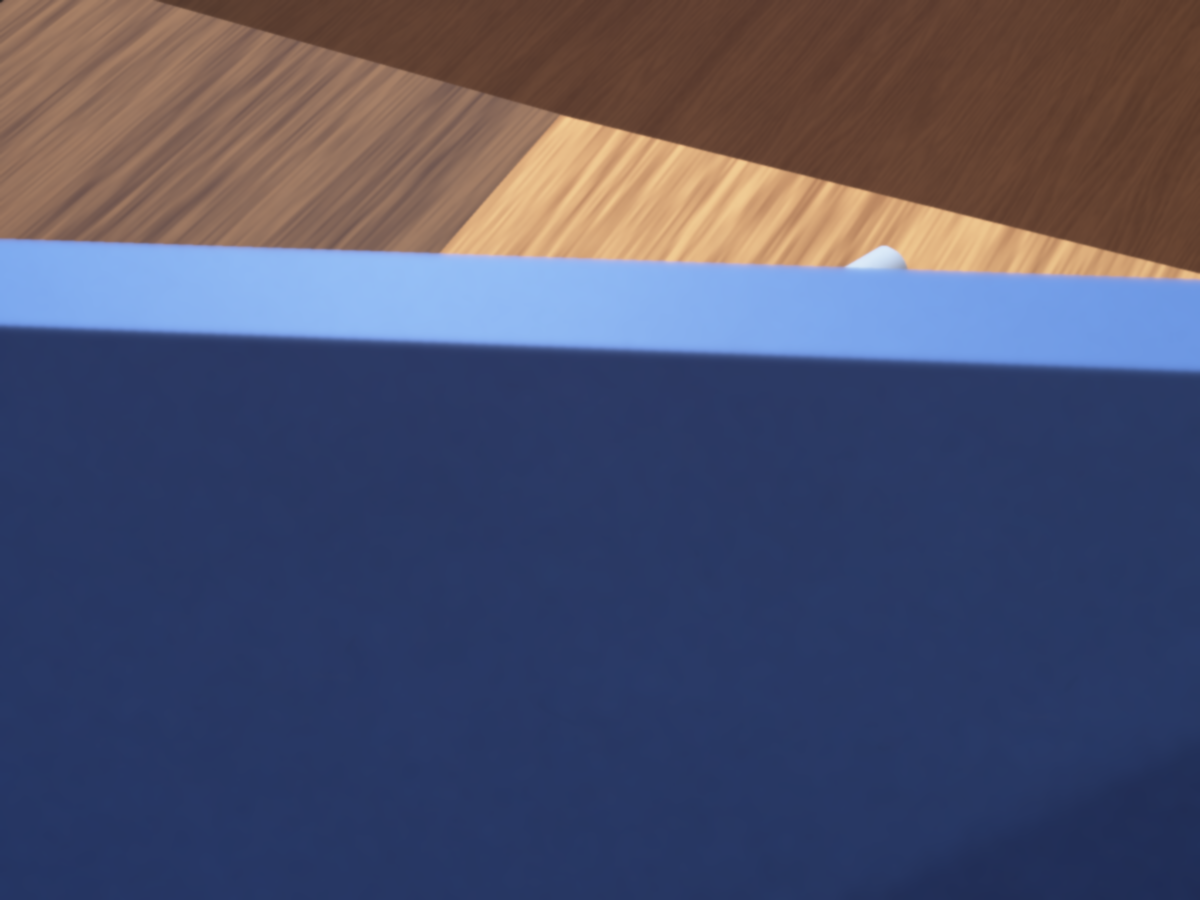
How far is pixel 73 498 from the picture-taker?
0.744 feet

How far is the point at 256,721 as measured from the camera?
0.810ft

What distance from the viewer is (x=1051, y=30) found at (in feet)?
5.23

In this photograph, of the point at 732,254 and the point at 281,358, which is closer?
the point at 281,358

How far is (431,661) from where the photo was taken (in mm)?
237

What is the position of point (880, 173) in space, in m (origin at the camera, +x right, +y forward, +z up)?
(0.179, 1.484, 0.177)

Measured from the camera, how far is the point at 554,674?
0.24 m

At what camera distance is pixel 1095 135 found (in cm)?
150.2

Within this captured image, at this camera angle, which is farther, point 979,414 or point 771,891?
point 771,891

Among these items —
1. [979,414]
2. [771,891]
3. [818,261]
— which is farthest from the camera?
[818,261]

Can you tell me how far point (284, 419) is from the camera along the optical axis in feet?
0.71

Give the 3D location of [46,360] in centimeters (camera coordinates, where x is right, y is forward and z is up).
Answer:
(-5.1, 21.5, 0.8)

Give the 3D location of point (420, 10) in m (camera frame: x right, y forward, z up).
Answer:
(-0.128, 1.655, 0.314)

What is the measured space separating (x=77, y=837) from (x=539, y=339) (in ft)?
0.32

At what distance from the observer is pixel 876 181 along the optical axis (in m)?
1.48

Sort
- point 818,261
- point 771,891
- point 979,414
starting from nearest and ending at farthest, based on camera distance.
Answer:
point 979,414 → point 771,891 → point 818,261

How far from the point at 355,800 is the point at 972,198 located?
4.097 feet

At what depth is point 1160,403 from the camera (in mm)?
202

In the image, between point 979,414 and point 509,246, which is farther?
point 509,246

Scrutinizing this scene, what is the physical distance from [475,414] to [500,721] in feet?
0.14

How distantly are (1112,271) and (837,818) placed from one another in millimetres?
180

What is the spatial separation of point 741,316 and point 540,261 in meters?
0.02

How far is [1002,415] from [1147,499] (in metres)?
0.02
